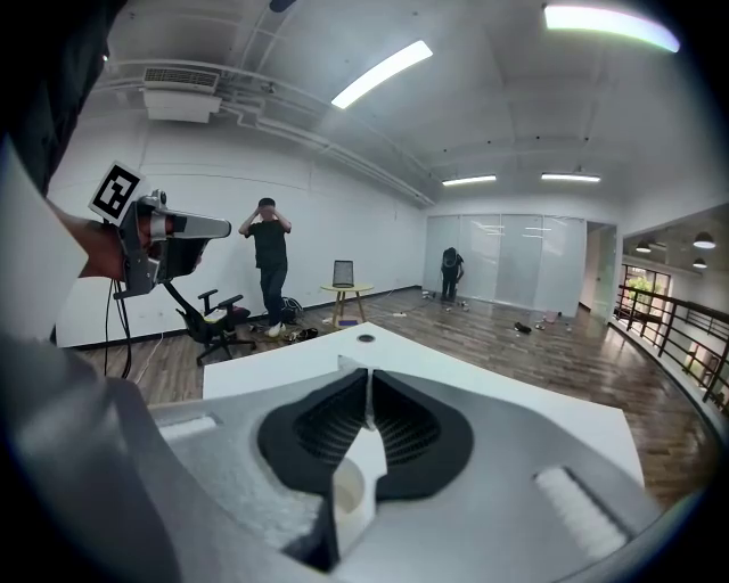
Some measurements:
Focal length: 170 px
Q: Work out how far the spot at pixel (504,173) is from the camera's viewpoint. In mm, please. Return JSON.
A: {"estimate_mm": 3078}
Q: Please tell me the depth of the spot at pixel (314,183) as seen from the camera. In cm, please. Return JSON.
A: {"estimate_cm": 250.4}
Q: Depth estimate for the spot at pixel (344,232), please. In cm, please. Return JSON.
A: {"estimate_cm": 307.4}
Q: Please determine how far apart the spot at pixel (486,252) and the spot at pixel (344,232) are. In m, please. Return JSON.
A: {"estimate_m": 3.388}
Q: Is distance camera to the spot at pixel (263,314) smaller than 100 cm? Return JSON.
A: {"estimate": false}
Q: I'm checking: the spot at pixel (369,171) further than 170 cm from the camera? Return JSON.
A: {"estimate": true}
